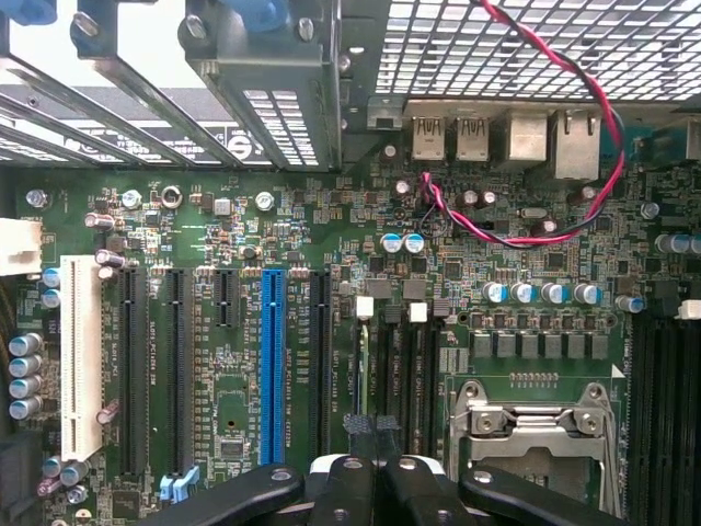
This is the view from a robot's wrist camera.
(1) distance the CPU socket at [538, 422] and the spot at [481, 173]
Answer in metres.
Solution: 0.113
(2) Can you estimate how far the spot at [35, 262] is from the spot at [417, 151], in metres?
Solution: 0.172
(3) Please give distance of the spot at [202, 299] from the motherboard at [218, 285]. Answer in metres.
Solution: 0.014
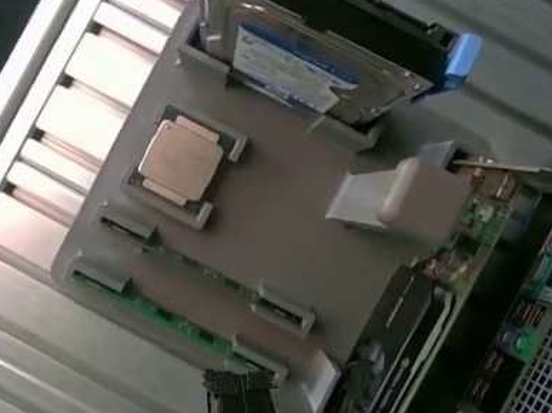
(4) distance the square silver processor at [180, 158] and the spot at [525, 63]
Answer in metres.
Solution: 0.236
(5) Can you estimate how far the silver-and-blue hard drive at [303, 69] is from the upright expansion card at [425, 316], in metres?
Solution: 0.138
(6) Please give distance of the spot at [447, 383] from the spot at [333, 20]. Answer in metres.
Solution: 0.257
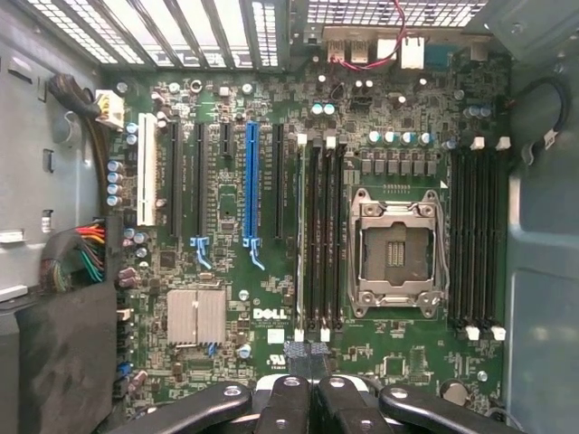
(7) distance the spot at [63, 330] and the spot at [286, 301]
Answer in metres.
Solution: 0.154
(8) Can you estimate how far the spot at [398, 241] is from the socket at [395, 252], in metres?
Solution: 0.009
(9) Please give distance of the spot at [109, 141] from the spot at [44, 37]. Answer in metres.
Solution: 0.083
